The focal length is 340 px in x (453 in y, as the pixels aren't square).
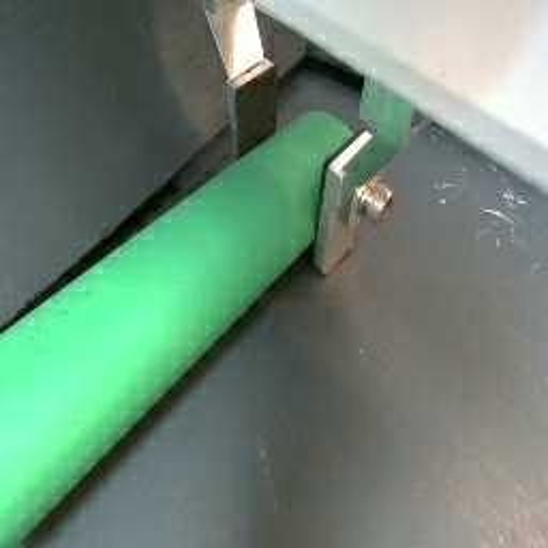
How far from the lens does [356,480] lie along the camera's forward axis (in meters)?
0.099

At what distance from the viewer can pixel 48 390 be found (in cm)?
9.1

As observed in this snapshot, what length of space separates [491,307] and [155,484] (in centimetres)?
13.1

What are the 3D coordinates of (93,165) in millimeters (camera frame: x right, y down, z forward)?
(-71, -34, 136)

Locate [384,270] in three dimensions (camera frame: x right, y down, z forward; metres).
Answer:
(0.049, -0.002, 0.140)

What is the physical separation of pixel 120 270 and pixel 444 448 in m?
0.111

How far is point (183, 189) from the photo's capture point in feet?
0.532

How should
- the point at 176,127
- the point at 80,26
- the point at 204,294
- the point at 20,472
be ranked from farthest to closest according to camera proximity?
1. the point at 176,127
2. the point at 80,26
3. the point at 204,294
4. the point at 20,472

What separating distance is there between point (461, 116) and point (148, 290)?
8.9 cm

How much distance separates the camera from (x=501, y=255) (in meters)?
0.146

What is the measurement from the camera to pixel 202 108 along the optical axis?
0.556ft

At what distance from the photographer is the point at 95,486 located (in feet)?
0.318

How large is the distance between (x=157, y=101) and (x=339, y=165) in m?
0.090

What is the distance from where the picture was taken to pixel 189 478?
9.9 cm

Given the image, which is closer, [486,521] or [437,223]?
[486,521]

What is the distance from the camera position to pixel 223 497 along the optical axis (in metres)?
0.096

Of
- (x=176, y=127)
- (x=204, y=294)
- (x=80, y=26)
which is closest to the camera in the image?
(x=204, y=294)

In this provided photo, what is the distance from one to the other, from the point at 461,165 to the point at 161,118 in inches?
6.10

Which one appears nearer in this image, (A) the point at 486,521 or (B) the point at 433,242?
(A) the point at 486,521

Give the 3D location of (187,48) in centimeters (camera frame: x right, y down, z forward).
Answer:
(-4.0, -8.5, 16.5)

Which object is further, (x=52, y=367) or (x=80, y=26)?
(x=80, y=26)

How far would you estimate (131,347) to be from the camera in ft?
0.332
